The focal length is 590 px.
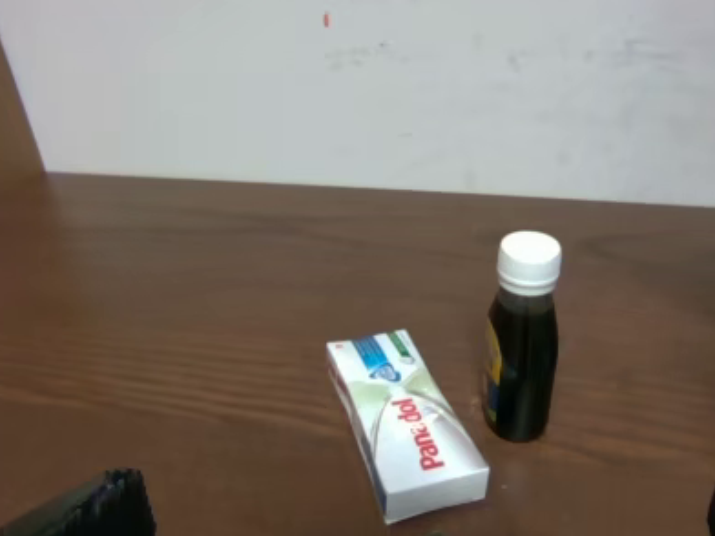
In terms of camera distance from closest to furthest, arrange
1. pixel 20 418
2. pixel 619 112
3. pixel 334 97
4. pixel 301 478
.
pixel 301 478
pixel 20 418
pixel 619 112
pixel 334 97

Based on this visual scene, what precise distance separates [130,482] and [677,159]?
0.562 metres

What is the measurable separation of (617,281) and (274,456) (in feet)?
0.966

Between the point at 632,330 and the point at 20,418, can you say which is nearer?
the point at 20,418

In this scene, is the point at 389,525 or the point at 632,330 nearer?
the point at 389,525

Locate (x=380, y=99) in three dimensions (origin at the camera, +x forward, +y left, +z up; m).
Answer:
(0.561, -0.023, 0.158)

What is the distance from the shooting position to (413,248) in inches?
20.10

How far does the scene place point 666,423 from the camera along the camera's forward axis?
12.44 inches

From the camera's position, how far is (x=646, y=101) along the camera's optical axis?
50.6 cm

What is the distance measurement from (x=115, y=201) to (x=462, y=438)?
482 mm

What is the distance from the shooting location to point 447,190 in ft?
1.963

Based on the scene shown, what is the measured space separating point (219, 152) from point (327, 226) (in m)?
0.161

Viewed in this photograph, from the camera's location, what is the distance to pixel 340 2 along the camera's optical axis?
0.522 metres

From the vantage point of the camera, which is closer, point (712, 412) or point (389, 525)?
point (389, 525)

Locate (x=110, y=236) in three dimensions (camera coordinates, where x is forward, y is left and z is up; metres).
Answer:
(0.562, 0.222, 0.028)

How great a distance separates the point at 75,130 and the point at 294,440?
485 mm

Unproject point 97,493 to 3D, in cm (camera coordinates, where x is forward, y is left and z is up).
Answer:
(8.5, 3.6, -3.1)

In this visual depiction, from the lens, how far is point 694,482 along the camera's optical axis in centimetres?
28.0

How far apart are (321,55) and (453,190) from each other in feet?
0.586

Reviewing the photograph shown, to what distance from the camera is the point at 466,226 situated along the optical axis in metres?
0.540

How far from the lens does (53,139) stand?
2.206 ft

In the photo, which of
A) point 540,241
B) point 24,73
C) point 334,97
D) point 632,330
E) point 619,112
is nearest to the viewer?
point 540,241

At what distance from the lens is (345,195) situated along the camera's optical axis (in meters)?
0.615
